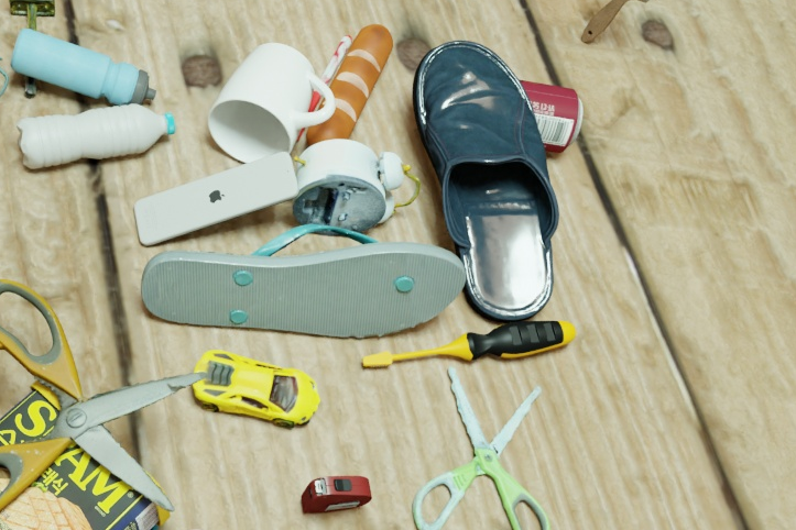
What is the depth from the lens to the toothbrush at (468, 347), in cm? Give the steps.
Edges: (363, 367), (574, 325)
Real size parallel to the image plane ~ 18.7 cm
Size in the image = sqrt((574 - 363)**2 + (367 - 325)**2) = 215 px
Focal length ~ 1010 px
Depth = focal length * real size / size in the image = 1010 * 18.7 / 215 = 87.8 cm
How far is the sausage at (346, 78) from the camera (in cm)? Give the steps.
Edges: (379, 24), (322, 141)
Real size parallel to the image plane ~ 12.5 cm
Size in the image = sqrt((379 - 322)**2 + (141 - 24)**2) = 130 px
Depth = focal length * real size / size in the image = 1010 * 12.5 / 130 = 97.1 cm
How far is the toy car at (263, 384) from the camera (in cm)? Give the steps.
Edges: (194, 372), (319, 403)
Real size parallel to the image plane ~ 10.5 cm
Size in the image = sqrt((319 - 194)**2 + (403 - 372)**2) = 129 px
Depth = focal length * real size / size in the image = 1010 * 10.5 / 129 = 82.2 cm
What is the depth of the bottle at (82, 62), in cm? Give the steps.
Edges: (13, 48), (154, 95)
Real size parallel to the image plane ~ 13.5 cm
Size in the image = sqrt((154 - 13)**2 + (95 - 48)**2) = 149 px
Depth = focal length * real size / size in the image = 1010 * 13.5 / 149 = 91.5 cm
